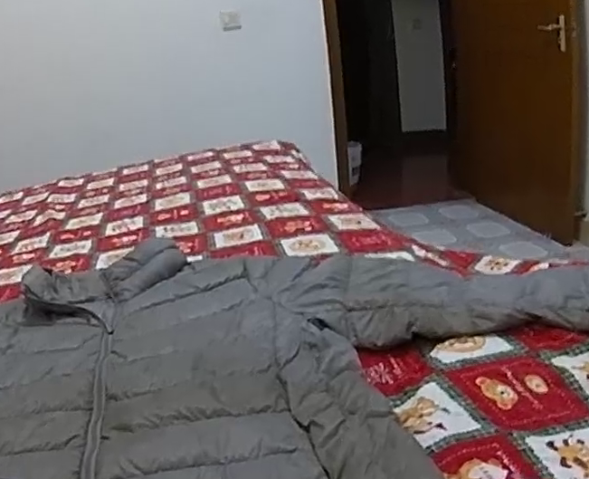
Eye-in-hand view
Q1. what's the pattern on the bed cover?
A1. red and white checked squares with cartoon animals

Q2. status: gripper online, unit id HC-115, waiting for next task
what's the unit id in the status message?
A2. HC-115

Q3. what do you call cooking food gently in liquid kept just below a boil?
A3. simmering

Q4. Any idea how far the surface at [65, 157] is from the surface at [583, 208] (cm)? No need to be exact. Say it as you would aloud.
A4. Two hundred thirty-seven centimetres.

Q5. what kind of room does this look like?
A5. it looks like a bedroom with plain pale walls.

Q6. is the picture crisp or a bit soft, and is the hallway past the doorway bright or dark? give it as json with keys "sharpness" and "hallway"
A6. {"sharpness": "a bit soft", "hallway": "dark"}

